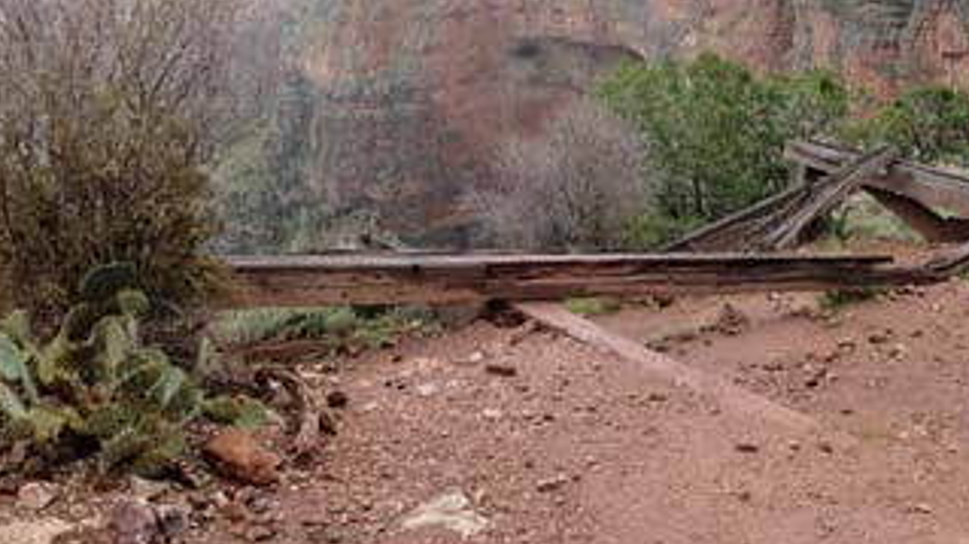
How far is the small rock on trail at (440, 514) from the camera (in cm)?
346.5
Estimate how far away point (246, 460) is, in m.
3.561
